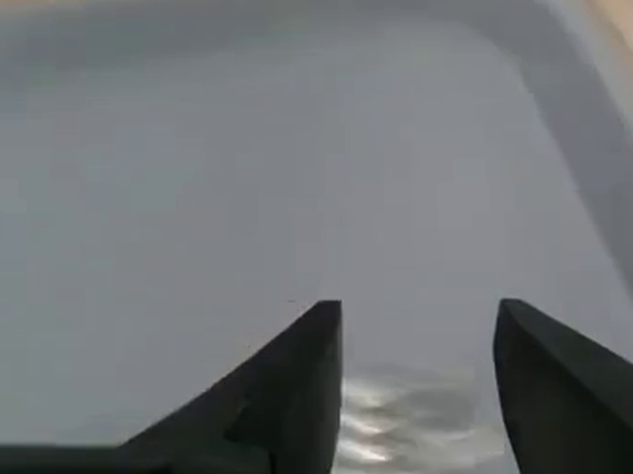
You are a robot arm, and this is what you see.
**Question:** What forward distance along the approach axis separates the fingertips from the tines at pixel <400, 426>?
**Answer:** Approx. 0.040m.

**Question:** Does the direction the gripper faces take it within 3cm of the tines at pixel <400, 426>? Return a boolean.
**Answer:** False

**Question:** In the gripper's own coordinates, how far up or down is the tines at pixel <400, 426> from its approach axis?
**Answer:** Down 0.055m.

